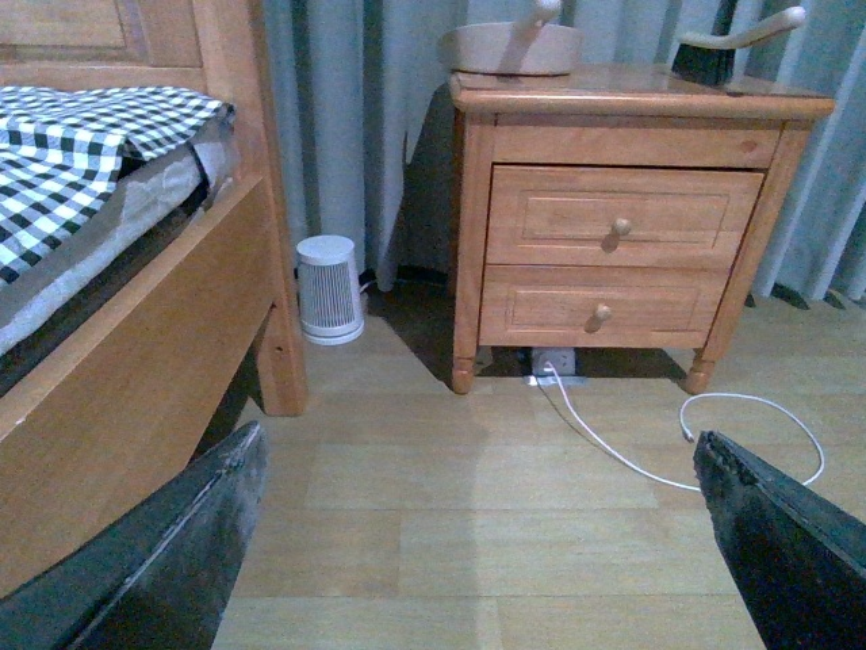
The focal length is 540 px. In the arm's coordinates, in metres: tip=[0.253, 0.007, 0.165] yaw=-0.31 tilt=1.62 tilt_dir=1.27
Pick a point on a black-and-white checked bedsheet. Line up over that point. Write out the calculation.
Black-and-white checked bedsheet: at (64, 141)
Spot straight below the gripper: below the picture
Error right in the picture ≈ -0.284 m
Error up in the picture ≈ 0.339 m
Picture right, in the arm's axes = (cos(yaw), sin(yaw)) = (cos(-0.31), sin(-0.31)) = (0.952, -0.305)
Picture up, in the arm's axes = (-sin(yaw), cos(yaw)) = (0.305, 0.952)
Move = error right × picture right + error up × picture up = -0.284 × (0.952, -0.305) + 0.339 × (0.305, 0.952) = (-0.167, 0.409) m
Goal = tip + move = (0.253, 0.007) + (-0.167, 0.409) = (0.086, 0.416) m
Length of the move = √((-0.167)² + 0.409²) = 0.442 m
Lined up to begin with (within 0.02 m)? 0.442 ≥ 0.02, so no
